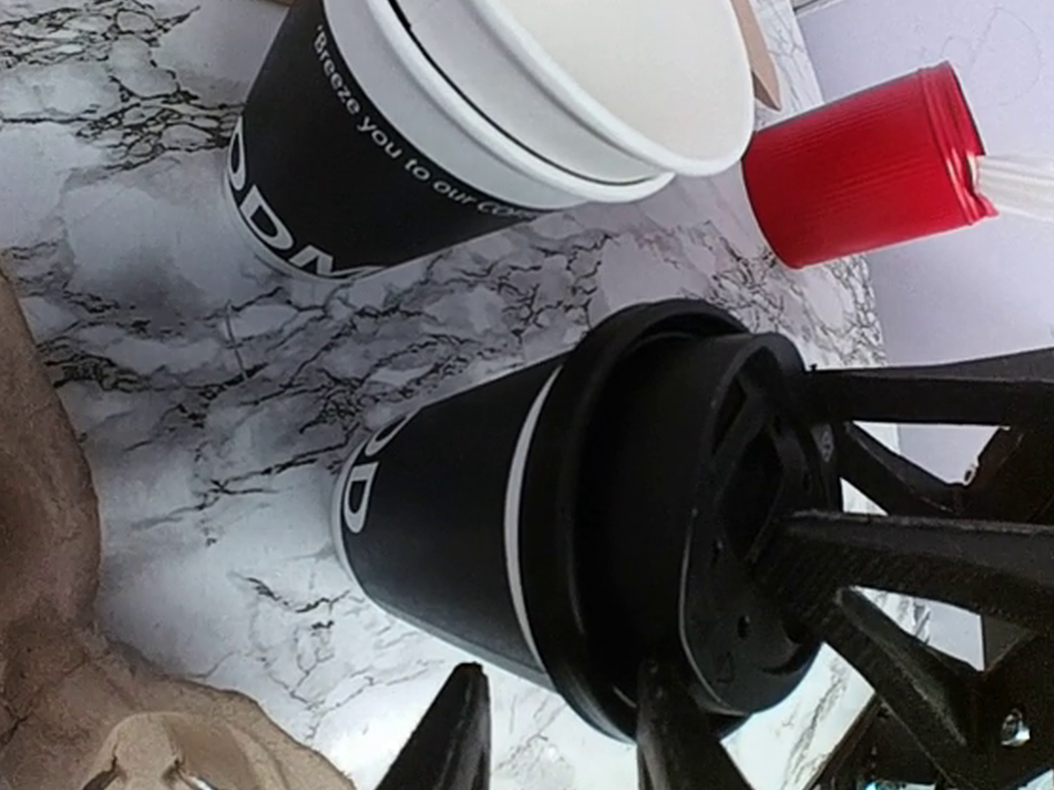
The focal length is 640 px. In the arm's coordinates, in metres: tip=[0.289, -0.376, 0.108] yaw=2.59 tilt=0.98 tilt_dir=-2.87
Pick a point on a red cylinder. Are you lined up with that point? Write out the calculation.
Red cylinder: at (867, 173)
Spot straight below the gripper: (561, 688)
Gap right in the picture ~ 0.289 m
Gap up in the picture ~ 0.215 m
Picture right, in the arm's axes = (cos(yaw), sin(yaw)) = (cos(2.59), sin(2.59)) = (-0.852, 0.524)
Picture up, in the arm's axes = (-sin(yaw), cos(yaw)) = (-0.524, -0.852)
Move = gap right * picture right + gap up * picture up = 0.289 * (-0.852, 0.524) + 0.215 * (-0.524, -0.852) = (-0.359, -0.032) m
Goal = tip + move = (0.289, -0.376) + (-0.359, -0.032) = (-0.070, -0.408) m
Distance to move = sqrt((-0.359)**2 + (-0.032)**2) = 0.360 m
Lined up (within 0.02 m)? 0.360 >= 0.02, so no
